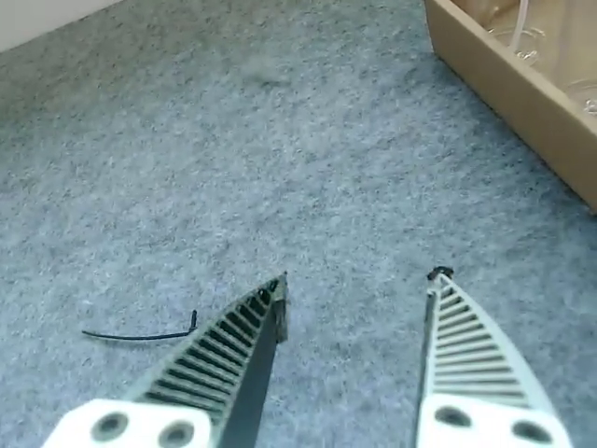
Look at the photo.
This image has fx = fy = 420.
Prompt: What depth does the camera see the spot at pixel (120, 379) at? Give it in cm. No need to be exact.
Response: The depth is 22 cm.

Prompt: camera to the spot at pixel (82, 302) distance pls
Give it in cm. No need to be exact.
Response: Close to 25 cm.

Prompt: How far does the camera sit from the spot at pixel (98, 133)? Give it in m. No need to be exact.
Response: Roughly 0.33 m from the viewpoint.

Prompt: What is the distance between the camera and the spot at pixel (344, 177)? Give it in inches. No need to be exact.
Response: About 9 in from the camera.

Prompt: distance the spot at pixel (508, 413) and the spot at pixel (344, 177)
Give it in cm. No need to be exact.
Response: Around 16 cm.

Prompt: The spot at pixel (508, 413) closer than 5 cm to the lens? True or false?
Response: False.

